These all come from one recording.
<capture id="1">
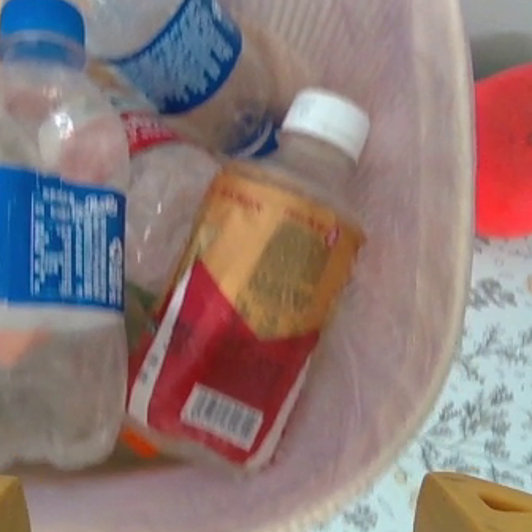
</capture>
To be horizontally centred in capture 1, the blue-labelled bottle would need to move right.
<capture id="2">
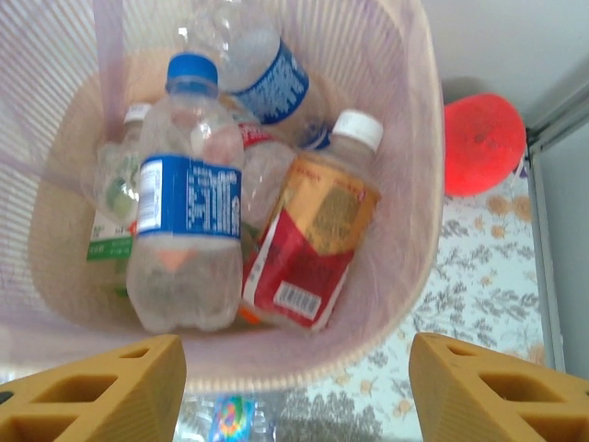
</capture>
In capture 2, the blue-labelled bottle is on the left.
